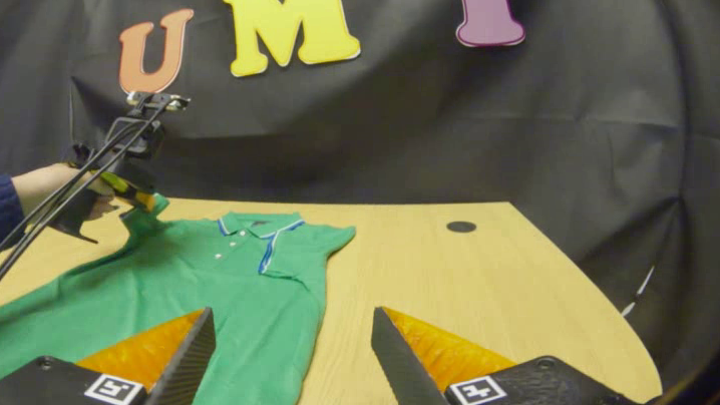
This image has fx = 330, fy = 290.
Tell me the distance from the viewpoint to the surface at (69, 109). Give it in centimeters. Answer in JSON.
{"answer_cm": 73}
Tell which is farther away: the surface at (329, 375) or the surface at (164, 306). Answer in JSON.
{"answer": "surface at (164, 306)"}
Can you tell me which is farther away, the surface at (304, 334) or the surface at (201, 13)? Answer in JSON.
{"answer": "surface at (201, 13)"}
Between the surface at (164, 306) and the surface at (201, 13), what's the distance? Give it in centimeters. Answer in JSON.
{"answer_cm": 84}
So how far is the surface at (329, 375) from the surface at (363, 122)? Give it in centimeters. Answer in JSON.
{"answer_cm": 57}
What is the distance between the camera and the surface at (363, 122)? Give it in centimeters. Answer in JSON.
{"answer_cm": 67}
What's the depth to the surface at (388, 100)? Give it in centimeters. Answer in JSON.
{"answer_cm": 64}
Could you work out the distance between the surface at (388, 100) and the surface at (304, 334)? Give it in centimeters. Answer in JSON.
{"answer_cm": 54}
